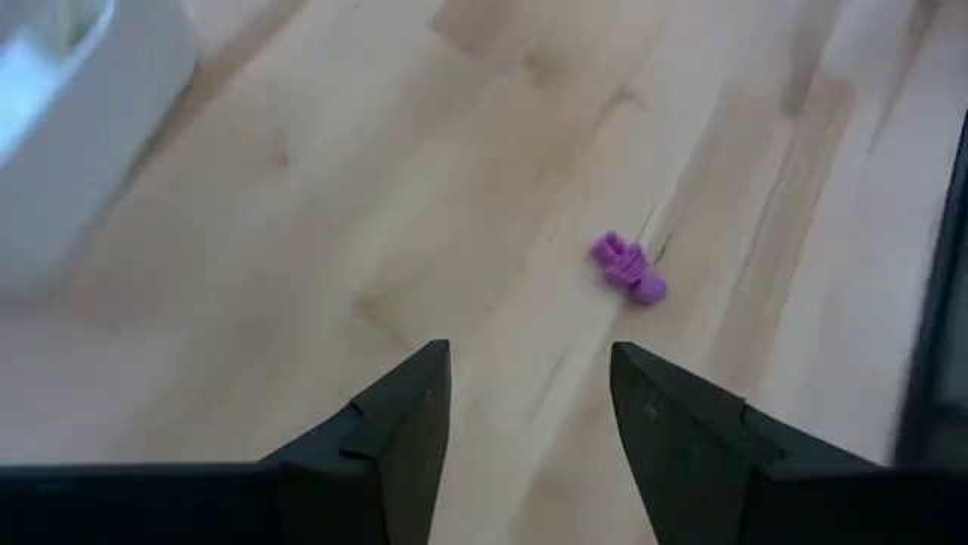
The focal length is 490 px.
true length of the purple toy (m): 0.033
the purple toy est. width (m): 0.017
the purple toy camera distance (m): 0.196
